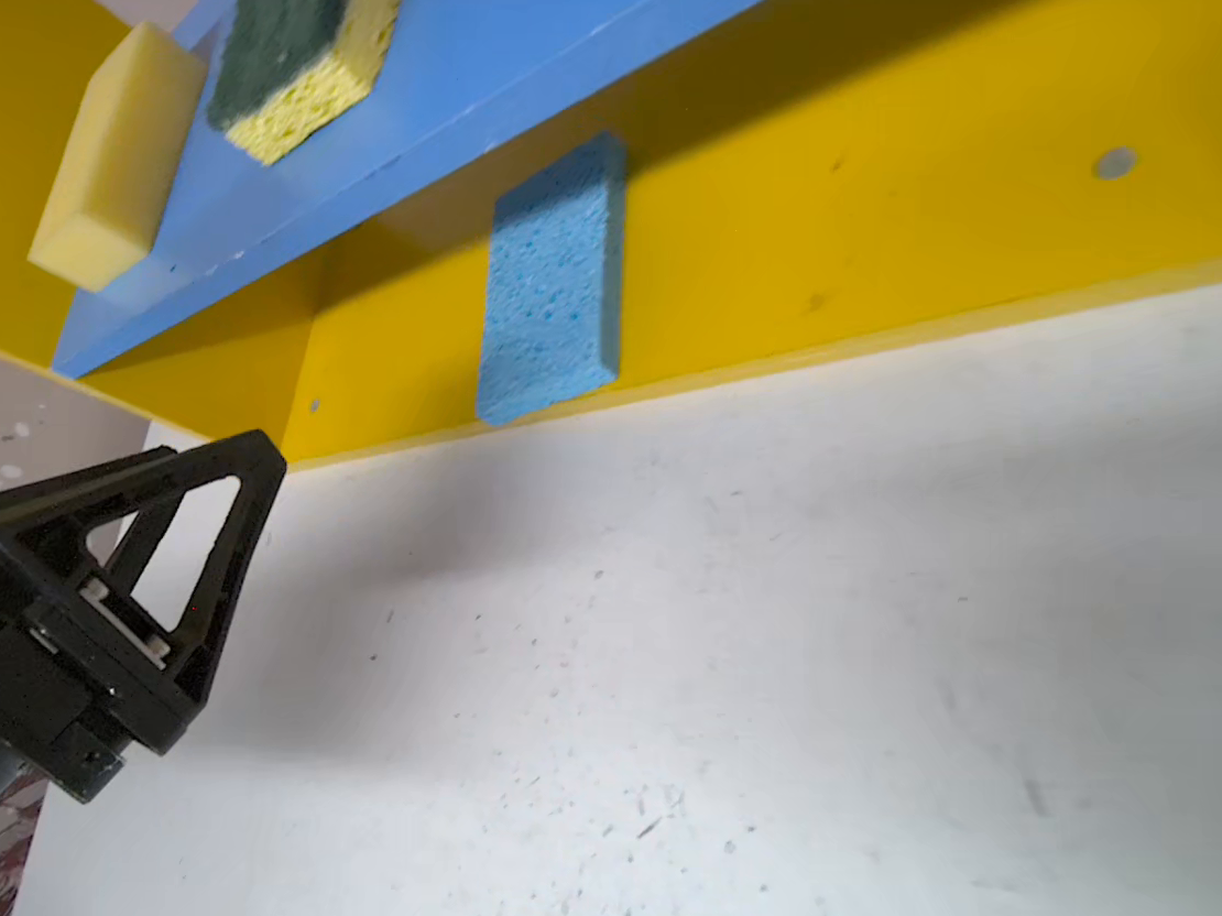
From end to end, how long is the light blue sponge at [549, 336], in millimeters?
119 mm.

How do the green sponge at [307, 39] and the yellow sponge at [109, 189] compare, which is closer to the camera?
The green sponge.

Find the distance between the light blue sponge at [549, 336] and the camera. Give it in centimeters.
32.9 cm.

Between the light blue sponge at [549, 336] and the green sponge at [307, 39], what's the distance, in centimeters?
14.1 cm.

